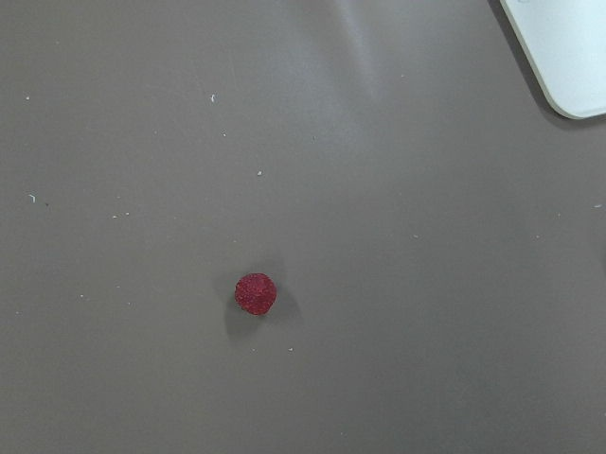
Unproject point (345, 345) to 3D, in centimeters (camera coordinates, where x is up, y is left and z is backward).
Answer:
(-9.4, -3.4, -35.8)

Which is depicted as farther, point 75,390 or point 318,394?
point 318,394

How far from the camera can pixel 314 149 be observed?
15.72 inches

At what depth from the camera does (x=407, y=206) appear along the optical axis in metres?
0.405

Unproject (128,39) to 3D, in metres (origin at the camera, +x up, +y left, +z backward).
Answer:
(0.168, 0.155, -0.388)

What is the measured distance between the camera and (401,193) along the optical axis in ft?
1.336

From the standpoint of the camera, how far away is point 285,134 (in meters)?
0.397

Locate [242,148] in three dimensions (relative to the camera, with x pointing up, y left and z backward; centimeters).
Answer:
(7.1, 5.3, -38.4)

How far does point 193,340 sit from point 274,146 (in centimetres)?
17.8

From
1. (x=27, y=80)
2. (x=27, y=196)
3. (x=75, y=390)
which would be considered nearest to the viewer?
(x=75, y=390)

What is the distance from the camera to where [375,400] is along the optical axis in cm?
35.1

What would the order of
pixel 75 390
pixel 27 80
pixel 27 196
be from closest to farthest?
pixel 75 390
pixel 27 196
pixel 27 80

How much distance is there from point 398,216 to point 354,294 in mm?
85

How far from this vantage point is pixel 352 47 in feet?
1.442

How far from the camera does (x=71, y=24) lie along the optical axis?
0.380 meters

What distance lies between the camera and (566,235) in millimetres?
436

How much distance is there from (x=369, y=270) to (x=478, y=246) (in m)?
0.112

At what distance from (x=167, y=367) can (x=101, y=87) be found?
23.7 centimetres

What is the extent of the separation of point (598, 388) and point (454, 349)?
0.147 m

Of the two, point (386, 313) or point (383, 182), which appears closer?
point (386, 313)

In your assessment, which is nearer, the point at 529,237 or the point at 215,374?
the point at 215,374

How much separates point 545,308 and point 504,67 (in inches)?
10.22

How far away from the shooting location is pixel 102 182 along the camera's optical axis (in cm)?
35.0
